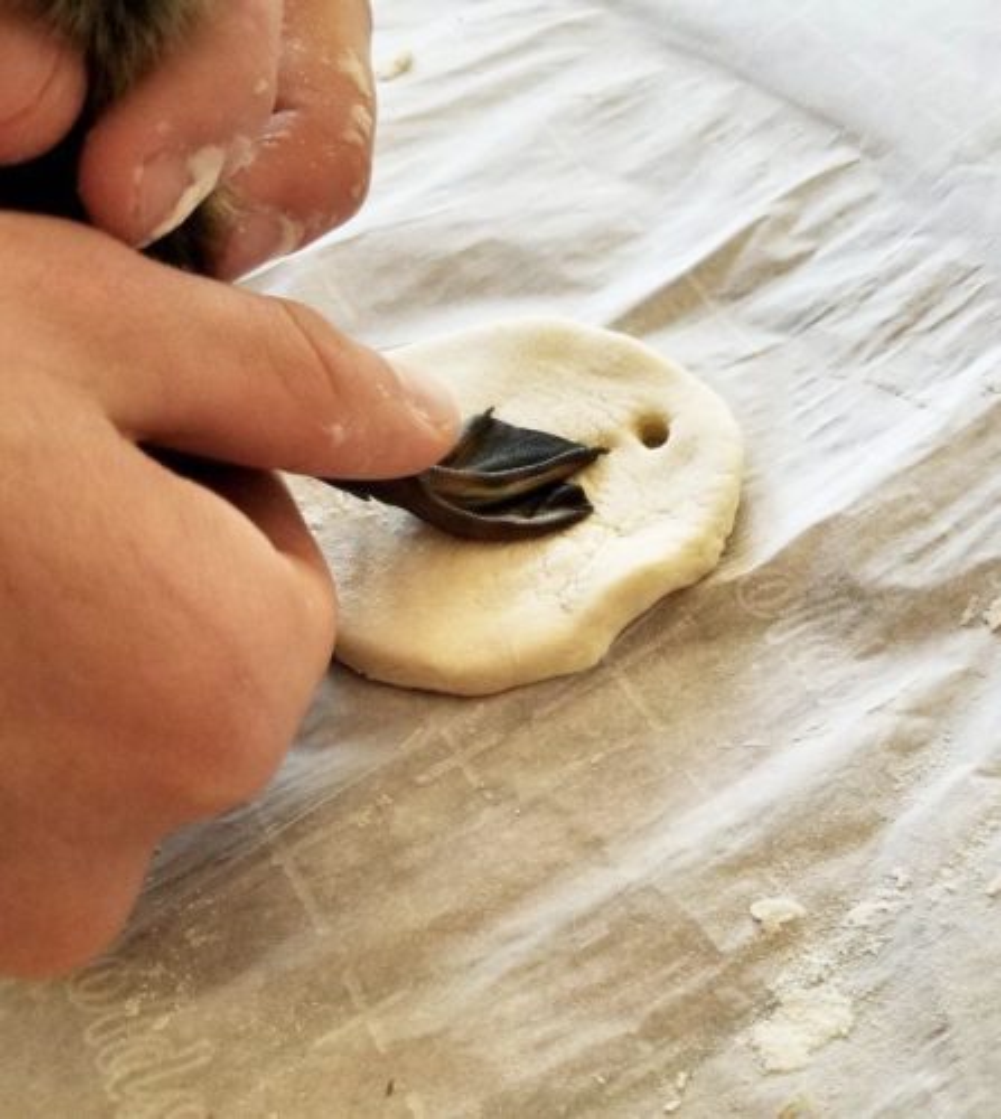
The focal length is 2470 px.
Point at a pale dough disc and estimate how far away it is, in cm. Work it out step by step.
Position in the image: (554, 576)
Endpoints: (352, 665), (706, 388)
Apparent size = sqrt((706 - 352)^2 + (665 - 388)^2) = 449 px
Real size: about 7.0 cm
Distance from the camera = focal length * real size / apparent size = 2470 * 7.0 / 449 = 38.5 cm
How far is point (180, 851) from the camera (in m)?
0.357
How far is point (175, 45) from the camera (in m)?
0.304
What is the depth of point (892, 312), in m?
0.424
